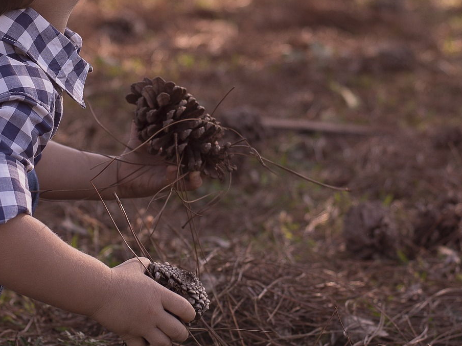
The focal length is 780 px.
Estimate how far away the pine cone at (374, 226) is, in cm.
222.9
